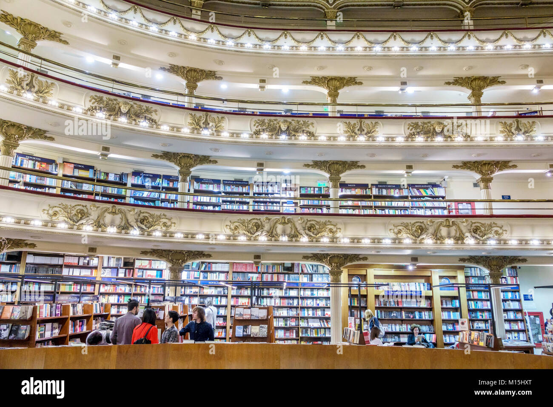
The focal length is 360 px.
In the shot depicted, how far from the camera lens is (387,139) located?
9.48m

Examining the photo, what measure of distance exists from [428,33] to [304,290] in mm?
8184

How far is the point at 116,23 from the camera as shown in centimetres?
942

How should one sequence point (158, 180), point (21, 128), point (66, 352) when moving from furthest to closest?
point (158, 180) > point (21, 128) > point (66, 352)

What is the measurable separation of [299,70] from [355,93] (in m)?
2.20

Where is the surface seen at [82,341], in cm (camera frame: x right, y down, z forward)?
(-373, 265, 689)

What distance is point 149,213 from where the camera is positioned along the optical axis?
8.10 meters

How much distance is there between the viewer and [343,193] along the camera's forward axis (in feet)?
35.9

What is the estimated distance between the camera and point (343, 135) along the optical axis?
9.50 m

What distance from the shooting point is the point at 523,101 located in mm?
11797

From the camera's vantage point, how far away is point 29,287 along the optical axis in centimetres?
839

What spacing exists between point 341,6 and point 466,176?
702cm

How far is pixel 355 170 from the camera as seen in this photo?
408 inches

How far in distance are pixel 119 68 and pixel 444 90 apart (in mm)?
10214

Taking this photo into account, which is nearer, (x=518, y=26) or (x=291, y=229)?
(x=291, y=229)

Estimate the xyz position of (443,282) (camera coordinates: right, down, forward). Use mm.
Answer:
(4604, 2176, 9883)

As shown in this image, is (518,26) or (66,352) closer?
(66,352)

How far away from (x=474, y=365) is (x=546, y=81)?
1133 cm

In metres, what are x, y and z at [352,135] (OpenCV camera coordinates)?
(2.02, -1.80, 9.52)

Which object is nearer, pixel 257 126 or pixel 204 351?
pixel 204 351

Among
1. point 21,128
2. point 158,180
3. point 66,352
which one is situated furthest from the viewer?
point 158,180

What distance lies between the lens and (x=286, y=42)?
10664 millimetres

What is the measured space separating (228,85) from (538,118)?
8.84 meters
